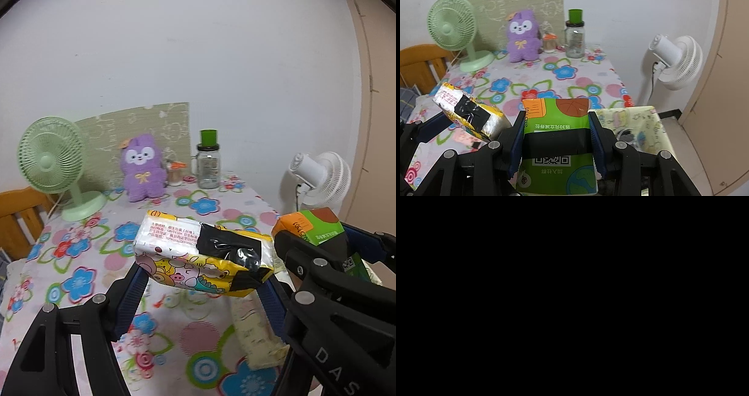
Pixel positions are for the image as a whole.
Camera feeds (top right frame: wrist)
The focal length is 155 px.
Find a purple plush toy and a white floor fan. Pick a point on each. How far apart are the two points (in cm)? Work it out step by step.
Purple plush toy: pixel (523, 37), depth: about 57.5 cm
White floor fan: pixel (676, 60), depth: about 54.9 cm
Offset in the image plane: about 67.9 cm
Depth offset = 57.5 - 54.9 = 2.6 cm
Straight-line distance = sqrt(offset in the image plane^2 + depth offset^2) = sqrt(67.9^2 + 2.6^2) = 67.9 cm
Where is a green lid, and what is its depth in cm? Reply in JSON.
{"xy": [575, 16], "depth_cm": 51.9}
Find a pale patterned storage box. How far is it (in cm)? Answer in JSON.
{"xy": [634, 123], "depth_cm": 25.1}
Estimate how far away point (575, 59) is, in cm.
59.7
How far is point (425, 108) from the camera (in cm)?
38.9
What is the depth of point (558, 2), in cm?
61.3
